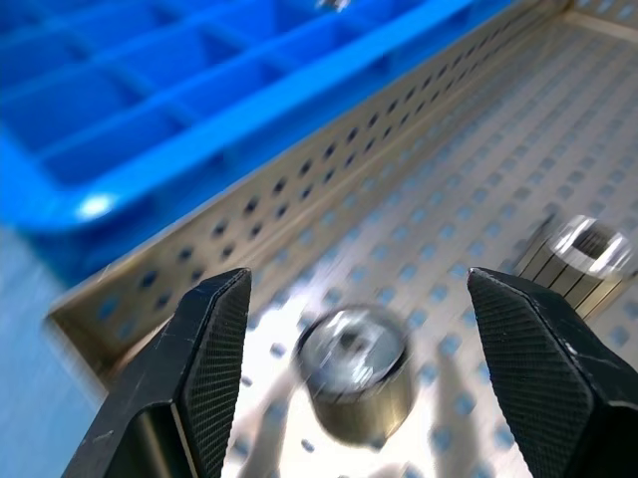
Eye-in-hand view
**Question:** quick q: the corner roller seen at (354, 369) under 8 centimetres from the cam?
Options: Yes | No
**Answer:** No

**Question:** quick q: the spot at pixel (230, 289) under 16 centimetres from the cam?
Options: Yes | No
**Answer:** Yes

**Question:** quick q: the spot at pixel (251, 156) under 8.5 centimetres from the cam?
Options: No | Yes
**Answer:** No

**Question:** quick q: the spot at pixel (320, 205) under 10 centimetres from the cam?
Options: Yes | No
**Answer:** No

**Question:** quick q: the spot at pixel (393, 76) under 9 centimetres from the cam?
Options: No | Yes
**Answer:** No

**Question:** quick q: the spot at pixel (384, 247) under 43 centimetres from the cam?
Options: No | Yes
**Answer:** Yes

